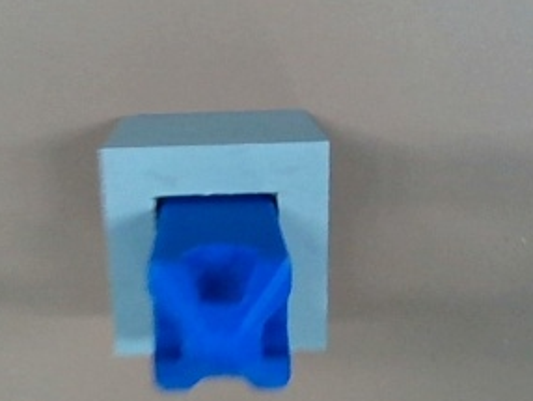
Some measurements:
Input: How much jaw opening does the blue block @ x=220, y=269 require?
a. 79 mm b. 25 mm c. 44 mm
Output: c
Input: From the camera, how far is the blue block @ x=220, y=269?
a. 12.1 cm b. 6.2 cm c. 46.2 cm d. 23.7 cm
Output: d
